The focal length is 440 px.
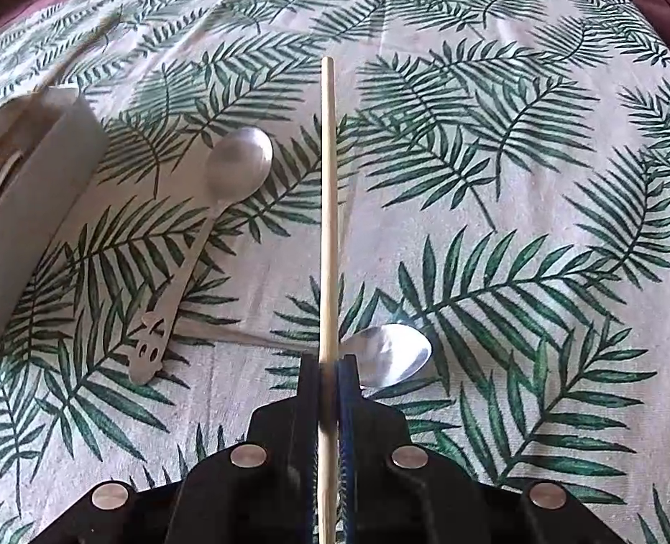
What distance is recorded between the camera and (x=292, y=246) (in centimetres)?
23.1

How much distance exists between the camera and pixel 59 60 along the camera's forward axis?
17.40 inches

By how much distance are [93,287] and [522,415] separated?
9.28 inches

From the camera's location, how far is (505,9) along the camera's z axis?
0.359 meters

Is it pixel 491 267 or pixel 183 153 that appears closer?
pixel 491 267

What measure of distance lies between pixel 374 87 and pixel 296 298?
0.577ft

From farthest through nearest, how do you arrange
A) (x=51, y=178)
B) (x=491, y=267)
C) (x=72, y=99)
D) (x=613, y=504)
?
(x=72, y=99), (x=51, y=178), (x=491, y=267), (x=613, y=504)

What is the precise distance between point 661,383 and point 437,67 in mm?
264

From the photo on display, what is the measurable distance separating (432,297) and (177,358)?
0.126 m

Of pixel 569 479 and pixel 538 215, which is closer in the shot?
pixel 569 479

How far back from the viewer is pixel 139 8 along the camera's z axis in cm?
48.5

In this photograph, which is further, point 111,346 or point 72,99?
point 72,99

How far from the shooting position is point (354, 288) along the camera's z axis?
0.214 meters

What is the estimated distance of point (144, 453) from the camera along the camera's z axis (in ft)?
0.586

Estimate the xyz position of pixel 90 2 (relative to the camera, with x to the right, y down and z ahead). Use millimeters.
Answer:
(-415, -458, 567)

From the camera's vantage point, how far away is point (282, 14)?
0.392 metres

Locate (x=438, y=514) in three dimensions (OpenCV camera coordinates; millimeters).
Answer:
(18, 42, 66)

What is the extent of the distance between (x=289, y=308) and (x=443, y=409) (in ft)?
0.282

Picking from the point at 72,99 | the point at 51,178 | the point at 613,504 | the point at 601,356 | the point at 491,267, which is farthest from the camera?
the point at 72,99

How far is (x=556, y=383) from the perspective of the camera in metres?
0.174

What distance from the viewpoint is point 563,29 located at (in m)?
0.334

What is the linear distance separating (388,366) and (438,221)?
87 mm

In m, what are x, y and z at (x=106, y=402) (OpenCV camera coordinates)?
(-0.114, 0.066, 0.194)
